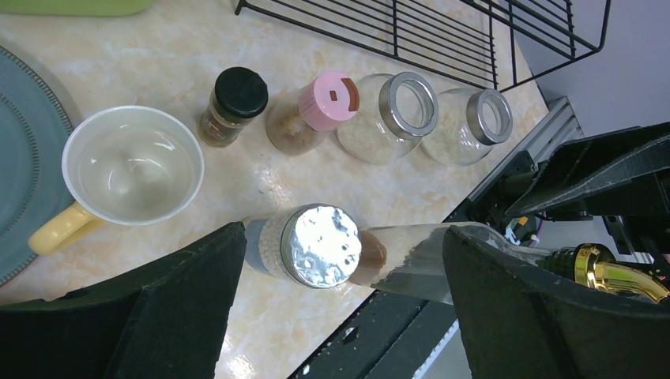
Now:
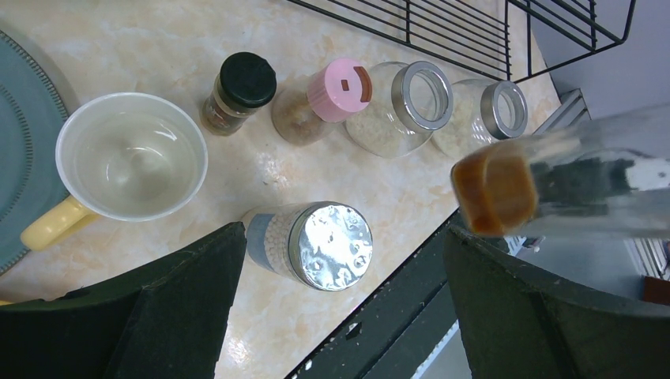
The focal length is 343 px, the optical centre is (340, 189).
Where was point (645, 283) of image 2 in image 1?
hidden
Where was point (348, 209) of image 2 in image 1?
[337, 210]
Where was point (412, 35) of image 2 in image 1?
[399, 48]
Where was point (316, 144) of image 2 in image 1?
[309, 154]
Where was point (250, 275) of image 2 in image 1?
[247, 282]
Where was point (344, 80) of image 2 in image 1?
[332, 91]
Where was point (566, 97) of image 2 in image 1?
[553, 104]
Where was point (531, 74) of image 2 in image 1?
[516, 83]
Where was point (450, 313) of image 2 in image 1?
[448, 315]
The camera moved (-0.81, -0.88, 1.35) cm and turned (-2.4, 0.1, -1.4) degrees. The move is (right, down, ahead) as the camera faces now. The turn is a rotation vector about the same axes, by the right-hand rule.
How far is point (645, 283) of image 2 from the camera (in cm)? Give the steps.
Same point in image 1: hidden, so can't triangulate
Estimated depth ≈ 77.3 cm
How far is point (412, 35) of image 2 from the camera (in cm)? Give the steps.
Same point in image 1: (399, 48)
Lens distortion: small
With the camera's turn undone = (399, 48) rotated by (2.4, -0.1, 1.4) degrees = (403, 32)
Parallax in x = 403 − 412 = -9 px, too small to triangulate
Estimated depth ≈ 46.6 cm
